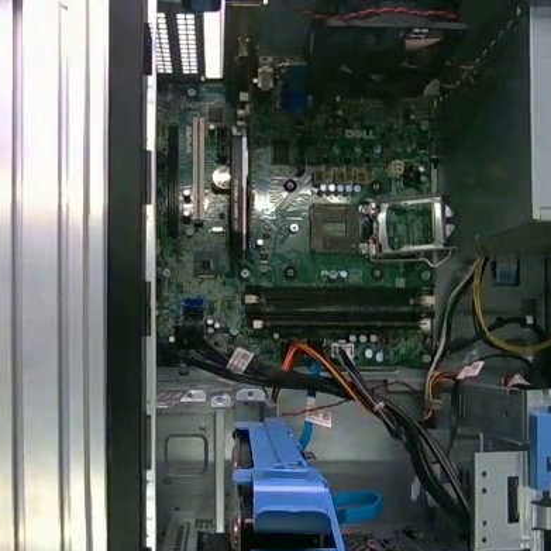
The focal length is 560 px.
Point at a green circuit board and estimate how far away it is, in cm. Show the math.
Location: (334, 158)
Endpoints: (284, 344), (302, 115)
Size in pixels = sqrt((302 - 284)**2 + (344 - 115)**2) = 230 px
Physical size ~ 20.1 cm
Depth = focal length * physical size / size in pixels = 560 * 20.1 / 230 = 48.9 cm
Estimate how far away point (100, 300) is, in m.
0.489
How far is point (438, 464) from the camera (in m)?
0.409
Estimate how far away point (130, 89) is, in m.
0.320
